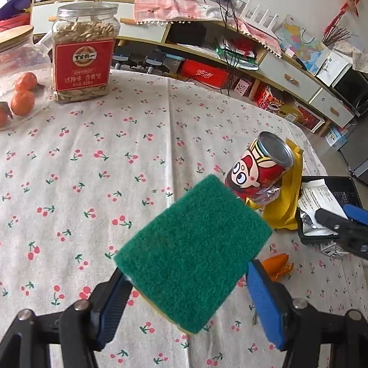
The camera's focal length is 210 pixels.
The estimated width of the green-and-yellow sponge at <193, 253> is 6 centimeters.
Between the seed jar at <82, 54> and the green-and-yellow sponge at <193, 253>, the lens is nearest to the green-and-yellow sponge.
